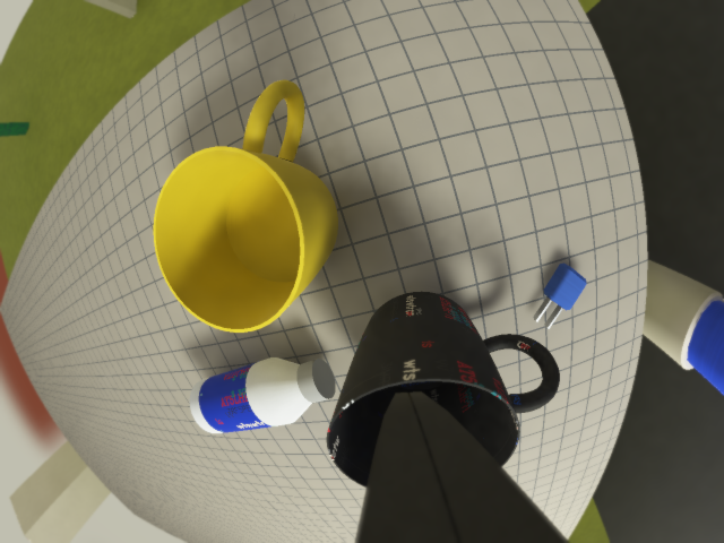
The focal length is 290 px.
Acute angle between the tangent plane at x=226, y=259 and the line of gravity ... 4 deg
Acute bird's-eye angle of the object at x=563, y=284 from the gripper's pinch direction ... 63 deg
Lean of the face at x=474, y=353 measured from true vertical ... 1 deg
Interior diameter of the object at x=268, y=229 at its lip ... 0.086m
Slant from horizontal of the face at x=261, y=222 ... 0 deg
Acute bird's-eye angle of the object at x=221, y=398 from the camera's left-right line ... 27 deg
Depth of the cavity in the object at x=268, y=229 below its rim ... 0.068m
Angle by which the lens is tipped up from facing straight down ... 18 deg
